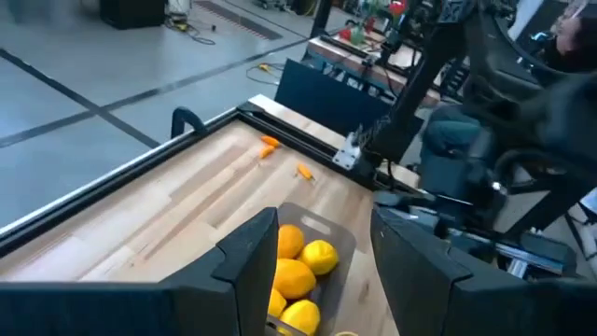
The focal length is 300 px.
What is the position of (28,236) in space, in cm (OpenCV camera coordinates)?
(-37.7, 9.1, 41.4)

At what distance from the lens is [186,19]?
3869 millimetres

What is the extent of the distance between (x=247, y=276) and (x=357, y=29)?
2.149m

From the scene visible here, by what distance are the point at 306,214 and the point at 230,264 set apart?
1.522 feet

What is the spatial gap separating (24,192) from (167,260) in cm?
151.3

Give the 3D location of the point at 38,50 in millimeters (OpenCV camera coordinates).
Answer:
(-2124, -972, 2429)

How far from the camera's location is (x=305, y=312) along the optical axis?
407 millimetres

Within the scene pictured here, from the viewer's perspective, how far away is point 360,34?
1938 millimetres

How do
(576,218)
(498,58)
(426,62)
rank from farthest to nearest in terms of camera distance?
(576,218) → (426,62) → (498,58)

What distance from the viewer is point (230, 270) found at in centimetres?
6.3

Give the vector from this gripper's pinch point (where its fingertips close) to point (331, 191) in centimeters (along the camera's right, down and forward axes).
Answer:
(6.2, 3.0, 59.5)

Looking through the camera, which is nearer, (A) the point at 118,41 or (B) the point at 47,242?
(B) the point at 47,242

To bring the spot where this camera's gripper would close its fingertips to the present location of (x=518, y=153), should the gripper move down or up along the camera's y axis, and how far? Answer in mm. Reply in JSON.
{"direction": "up", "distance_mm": 36}

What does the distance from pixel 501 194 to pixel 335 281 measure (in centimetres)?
31.1

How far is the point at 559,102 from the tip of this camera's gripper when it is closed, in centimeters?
26.8

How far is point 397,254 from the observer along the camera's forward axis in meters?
0.083

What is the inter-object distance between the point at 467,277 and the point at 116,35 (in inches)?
150.65

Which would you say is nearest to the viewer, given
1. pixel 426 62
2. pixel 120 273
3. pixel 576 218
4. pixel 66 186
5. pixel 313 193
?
pixel 120 273

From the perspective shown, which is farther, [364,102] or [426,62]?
[364,102]

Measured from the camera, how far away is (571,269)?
0.237 metres

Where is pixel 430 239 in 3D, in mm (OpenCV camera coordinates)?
(34, 18, 79)

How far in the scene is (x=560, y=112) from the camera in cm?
25.0

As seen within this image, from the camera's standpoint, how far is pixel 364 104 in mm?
1669

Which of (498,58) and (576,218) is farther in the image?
(576,218)

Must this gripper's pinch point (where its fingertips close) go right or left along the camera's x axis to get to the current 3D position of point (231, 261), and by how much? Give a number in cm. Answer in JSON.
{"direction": "left", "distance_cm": 2.5}

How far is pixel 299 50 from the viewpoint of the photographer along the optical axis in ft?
14.471

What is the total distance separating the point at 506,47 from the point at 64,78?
281.5cm
